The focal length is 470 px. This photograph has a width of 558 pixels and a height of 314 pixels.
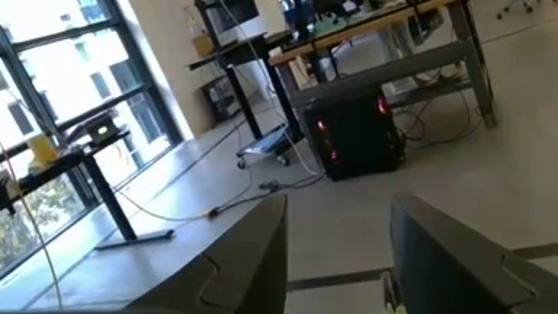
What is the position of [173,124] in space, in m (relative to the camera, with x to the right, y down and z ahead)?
(-1.289, -0.410, 5.842)

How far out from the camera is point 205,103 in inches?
231.64

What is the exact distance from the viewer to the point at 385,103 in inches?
120.83

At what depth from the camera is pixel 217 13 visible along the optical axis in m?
3.62

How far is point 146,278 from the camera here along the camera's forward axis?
2.98m

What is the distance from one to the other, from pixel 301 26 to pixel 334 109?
67.7 centimetres

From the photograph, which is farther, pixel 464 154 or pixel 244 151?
pixel 244 151

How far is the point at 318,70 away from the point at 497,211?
5.396ft

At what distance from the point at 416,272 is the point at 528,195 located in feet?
7.84

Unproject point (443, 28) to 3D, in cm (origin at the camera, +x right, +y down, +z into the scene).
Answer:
(118.2, -92.2, 327.3)

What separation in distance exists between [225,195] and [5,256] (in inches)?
70.00

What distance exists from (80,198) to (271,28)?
94.25 inches

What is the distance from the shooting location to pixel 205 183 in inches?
168.35

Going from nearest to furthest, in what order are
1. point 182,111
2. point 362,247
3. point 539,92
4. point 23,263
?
point 362,247 → point 539,92 → point 23,263 → point 182,111

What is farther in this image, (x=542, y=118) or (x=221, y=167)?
(x=221, y=167)

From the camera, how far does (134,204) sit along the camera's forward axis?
176.56 inches

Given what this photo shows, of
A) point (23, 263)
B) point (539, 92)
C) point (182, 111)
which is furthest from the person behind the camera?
point (182, 111)

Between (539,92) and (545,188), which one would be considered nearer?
(545,188)

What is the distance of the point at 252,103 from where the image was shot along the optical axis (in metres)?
5.28

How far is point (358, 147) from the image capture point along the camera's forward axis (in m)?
3.19

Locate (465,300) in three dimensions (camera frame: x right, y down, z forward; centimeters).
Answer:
(2.7, 2.1, 6.8)

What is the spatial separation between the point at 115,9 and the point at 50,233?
2.65 meters

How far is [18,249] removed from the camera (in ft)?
12.67
